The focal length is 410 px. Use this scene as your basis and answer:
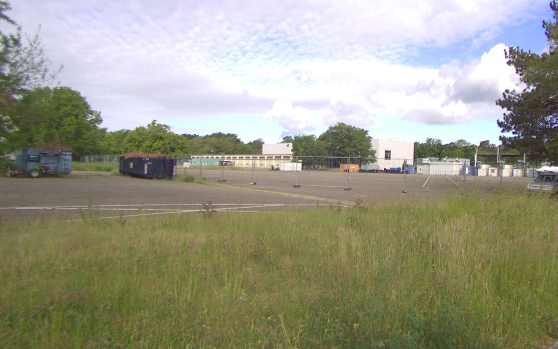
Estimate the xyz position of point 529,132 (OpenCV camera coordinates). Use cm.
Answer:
(1741, -279, 2737)

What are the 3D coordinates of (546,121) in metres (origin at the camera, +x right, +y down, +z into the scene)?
(20.89, -3.94, 30.63)

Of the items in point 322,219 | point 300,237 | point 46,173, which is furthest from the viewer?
point 46,173

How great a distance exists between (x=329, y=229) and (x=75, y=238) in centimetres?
388

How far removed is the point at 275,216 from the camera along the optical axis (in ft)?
25.6

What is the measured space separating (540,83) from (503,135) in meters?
3.98

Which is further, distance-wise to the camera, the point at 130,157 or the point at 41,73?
the point at 130,157

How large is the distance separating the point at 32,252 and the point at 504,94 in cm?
3034

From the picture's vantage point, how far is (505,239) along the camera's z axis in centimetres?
565

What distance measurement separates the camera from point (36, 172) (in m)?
25.9

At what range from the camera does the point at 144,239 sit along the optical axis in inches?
230

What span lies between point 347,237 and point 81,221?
4134 mm

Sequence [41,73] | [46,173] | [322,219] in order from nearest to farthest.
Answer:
[322,219]
[41,73]
[46,173]

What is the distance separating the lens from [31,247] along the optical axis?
5304 millimetres

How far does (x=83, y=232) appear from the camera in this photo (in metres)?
5.68

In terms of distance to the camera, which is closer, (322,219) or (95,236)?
(95,236)

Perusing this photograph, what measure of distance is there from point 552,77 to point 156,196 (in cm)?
2577

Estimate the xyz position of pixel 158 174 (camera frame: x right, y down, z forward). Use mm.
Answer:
(-8911, 19, 31925)

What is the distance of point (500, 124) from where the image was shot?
30115 millimetres

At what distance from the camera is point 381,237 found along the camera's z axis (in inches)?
245

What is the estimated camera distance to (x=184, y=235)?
20.0 ft

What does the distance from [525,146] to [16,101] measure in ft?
101

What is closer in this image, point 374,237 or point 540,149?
point 374,237
